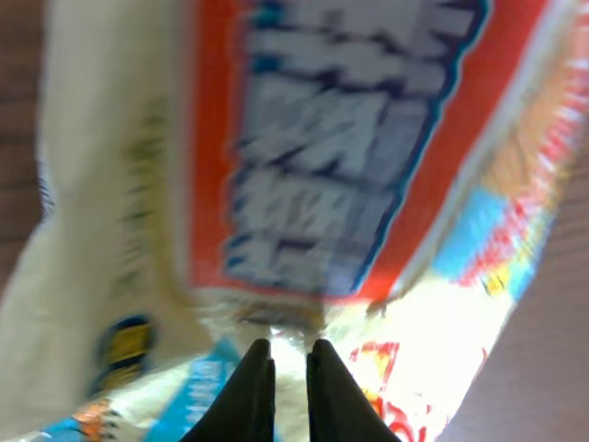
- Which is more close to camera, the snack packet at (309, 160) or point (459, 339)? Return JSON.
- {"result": "snack packet at (309, 160)"}
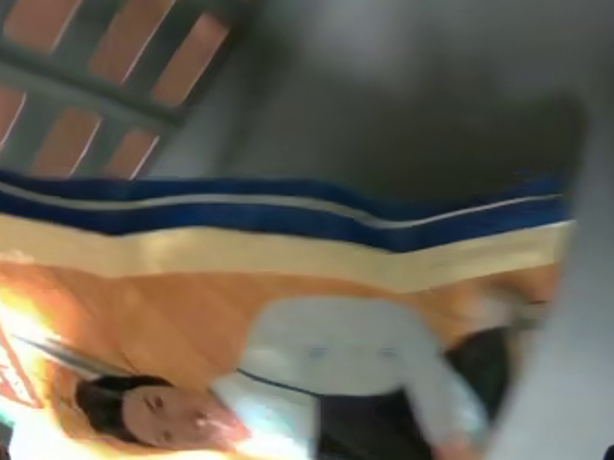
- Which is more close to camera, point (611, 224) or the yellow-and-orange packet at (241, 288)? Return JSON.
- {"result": "yellow-and-orange packet at (241, 288)"}
